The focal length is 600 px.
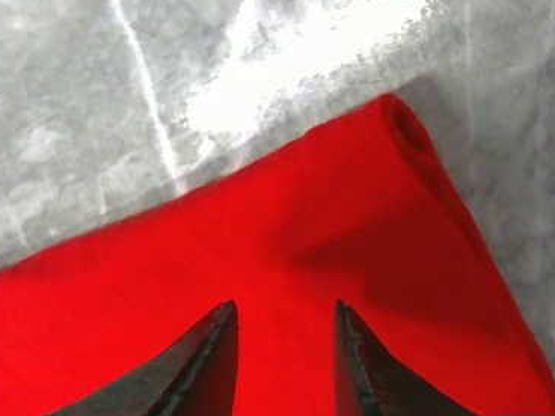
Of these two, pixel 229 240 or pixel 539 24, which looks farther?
pixel 229 240

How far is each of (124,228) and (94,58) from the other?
0.169 ft

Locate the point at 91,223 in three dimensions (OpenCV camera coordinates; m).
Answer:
(-0.062, 0.006, 0.202)

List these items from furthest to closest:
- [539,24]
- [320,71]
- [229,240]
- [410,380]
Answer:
1. [229,240]
2. [320,71]
3. [539,24]
4. [410,380]

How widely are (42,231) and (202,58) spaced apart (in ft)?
0.321

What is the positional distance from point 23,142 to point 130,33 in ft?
0.205

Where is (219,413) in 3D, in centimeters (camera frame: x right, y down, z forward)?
(-1.2, 4.4, 12.6)

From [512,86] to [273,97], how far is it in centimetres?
5.8

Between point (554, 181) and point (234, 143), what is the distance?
82 millimetres

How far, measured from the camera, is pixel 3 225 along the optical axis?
223mm

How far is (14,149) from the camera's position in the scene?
0.672 ft

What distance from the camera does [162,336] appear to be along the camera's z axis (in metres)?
0.200

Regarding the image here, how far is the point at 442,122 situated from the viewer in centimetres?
13.6

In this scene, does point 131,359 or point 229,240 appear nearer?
point 229,240

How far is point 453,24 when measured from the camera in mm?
127

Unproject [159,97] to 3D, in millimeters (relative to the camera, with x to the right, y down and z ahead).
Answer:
(-33, -31, 169)

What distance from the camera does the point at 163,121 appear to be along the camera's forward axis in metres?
0.172

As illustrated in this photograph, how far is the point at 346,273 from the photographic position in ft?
0.516

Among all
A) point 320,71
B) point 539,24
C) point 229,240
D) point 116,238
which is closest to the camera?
point 539,24

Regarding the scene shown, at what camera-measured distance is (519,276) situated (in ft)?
0.463

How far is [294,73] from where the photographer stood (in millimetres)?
148

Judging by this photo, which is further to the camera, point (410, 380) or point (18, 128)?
point (18, 128)

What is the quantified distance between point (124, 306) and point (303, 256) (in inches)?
2.91
